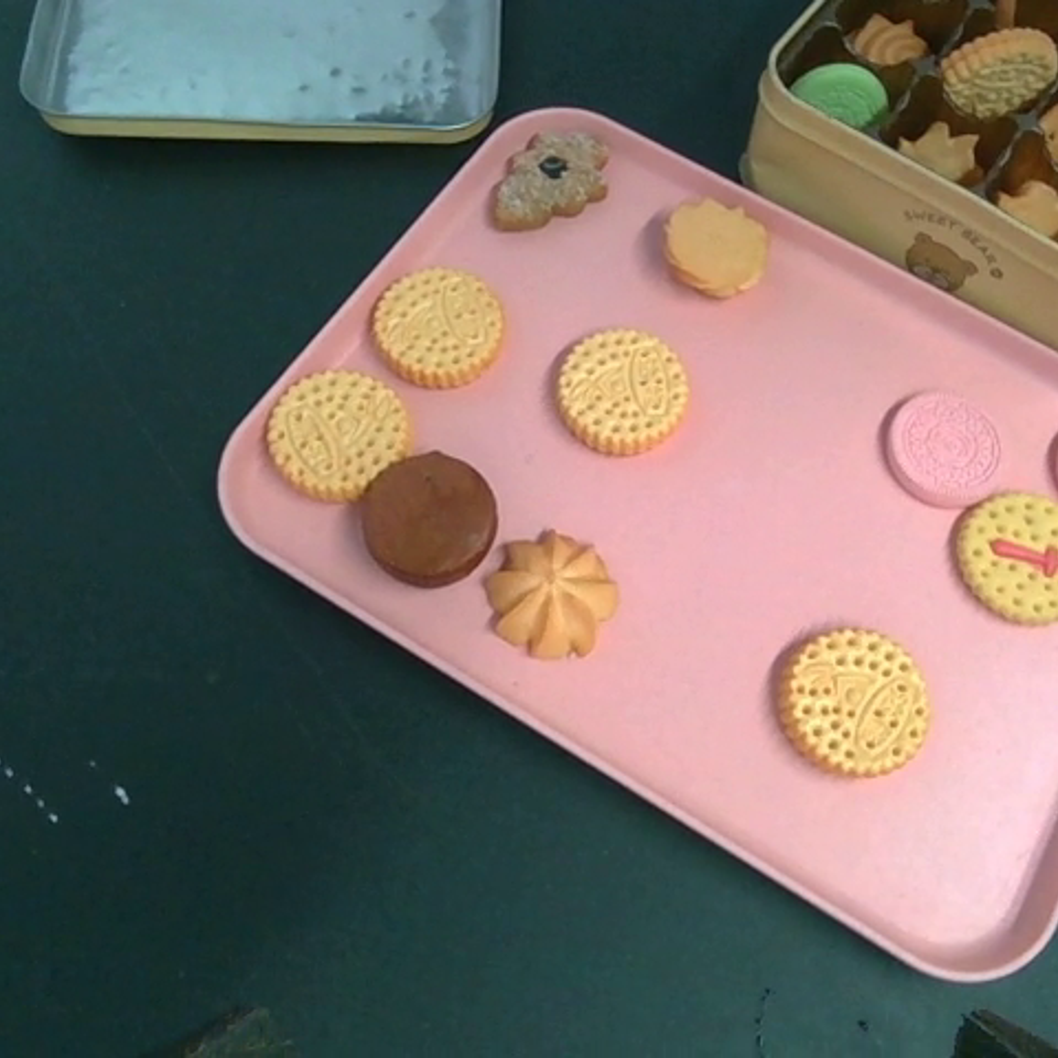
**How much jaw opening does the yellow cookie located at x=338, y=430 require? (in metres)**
0.046 metres.

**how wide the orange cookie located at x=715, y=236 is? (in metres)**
0.037 metres.

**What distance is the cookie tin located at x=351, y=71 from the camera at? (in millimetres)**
396 millimetres.

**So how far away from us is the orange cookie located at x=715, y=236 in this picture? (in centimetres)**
36.3 centimetres.

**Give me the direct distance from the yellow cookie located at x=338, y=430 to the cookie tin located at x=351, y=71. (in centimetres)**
17.1 centimetres.

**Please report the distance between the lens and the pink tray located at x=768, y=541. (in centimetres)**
33.4 centimetres.

